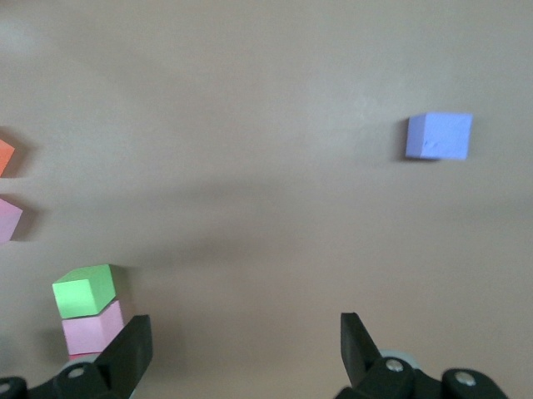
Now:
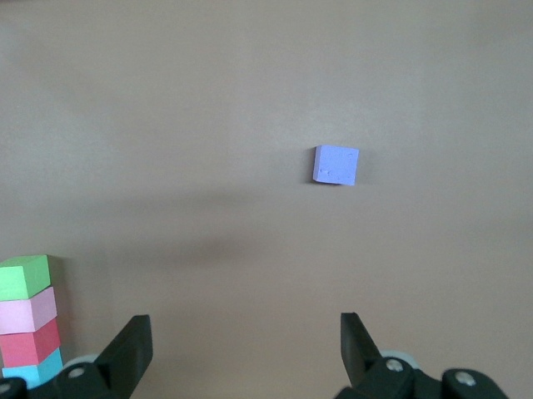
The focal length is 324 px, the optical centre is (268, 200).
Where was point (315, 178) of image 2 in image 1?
[413, 153]
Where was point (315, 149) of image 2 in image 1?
[408, 120]
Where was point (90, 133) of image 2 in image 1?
[146, 123]
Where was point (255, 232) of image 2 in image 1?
[341, 222]
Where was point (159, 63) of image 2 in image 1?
[220, 34]
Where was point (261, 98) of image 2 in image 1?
[341, 65]
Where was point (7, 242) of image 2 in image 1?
[65, 252]
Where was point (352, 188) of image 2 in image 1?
[453, 163]
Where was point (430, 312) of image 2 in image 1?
out of view
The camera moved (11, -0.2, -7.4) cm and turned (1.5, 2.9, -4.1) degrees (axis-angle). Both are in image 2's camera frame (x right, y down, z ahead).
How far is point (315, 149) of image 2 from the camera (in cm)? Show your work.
Match in image 1: (408, 120)
Lens distortion: small
Without the rotation = (408, 120) rotated by (-1.5, -2.9, 4.1) degrees = (393, 140)
Disparity in x = 393 − 315 = 78 px
Pixels from centre = 393 − 268 = 125 px
Depth = (focal length × move right − pixels from centre × move ahead) ÷ disparity = (324 × 11 − 125 × (-7.4)) ÷ 78 = (3564 − (-925)) ÷ 78 = 4489 ÷ 78 = 57.6 cm
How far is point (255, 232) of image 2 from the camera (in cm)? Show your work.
Match in image 1: (341, 222)
Lens distortion: small
Without the rotation = (341, 222) rotated by (-1.5, -2.9, 4.1) degrees = (322, 235)
Disparity in x = 322 − 255 = 67 px
Pixels from centre = 322 − 268 = 54 px
Depth = (focal length × move right − pixels from centre × move ahead) ÷ disparity = (324 × 11 − 54 × (-7.4)) ÷ 67 = (3564 − (-399.6)) ÷ 67 = 3963.6 ÷ 67 = 59.2 cm
